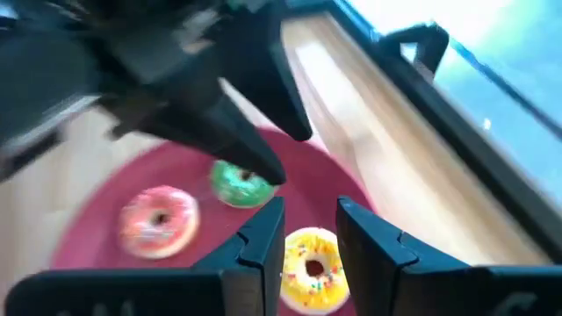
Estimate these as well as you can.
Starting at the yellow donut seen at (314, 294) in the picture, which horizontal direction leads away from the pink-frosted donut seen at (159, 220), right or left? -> right
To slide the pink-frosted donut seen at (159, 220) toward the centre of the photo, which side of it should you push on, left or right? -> left
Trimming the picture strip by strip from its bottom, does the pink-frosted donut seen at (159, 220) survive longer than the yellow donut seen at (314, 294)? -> yes
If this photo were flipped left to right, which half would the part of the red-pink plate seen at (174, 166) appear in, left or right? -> right
